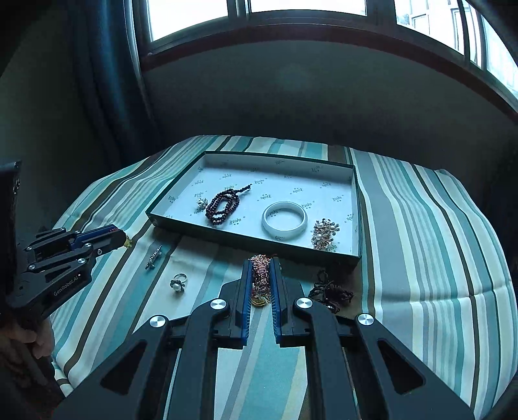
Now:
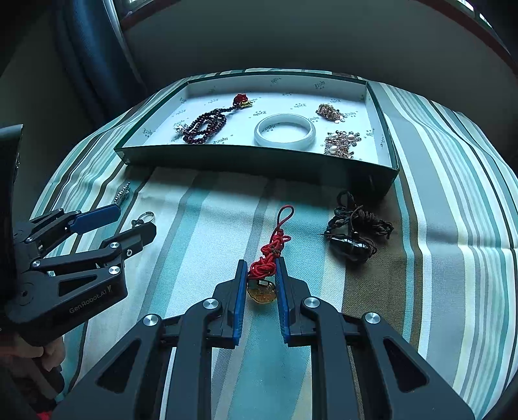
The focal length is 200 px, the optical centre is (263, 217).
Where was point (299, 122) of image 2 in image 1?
[296, 210]
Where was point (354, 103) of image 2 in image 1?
[342, 185]
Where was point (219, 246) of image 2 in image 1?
hidden
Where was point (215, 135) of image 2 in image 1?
[230, 214]
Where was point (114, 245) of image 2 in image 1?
moved
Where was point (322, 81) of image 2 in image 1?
[317, 166]
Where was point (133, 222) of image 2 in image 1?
[172, 282]
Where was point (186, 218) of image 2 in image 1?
[212, 282]
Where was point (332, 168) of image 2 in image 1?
[314, 256]
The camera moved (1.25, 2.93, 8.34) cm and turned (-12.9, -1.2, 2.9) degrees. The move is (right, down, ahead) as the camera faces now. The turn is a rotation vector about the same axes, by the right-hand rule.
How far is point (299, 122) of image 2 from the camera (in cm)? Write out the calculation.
In image 1: (296, 210)
Lens distortion: too large to triangulate
Depth by eye ~ 21.8 cm
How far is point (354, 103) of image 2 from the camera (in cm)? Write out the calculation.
In image 1: (342, 185)
Lens distortion: too large to triangulate
Depth by eye ~ 24.5 cm
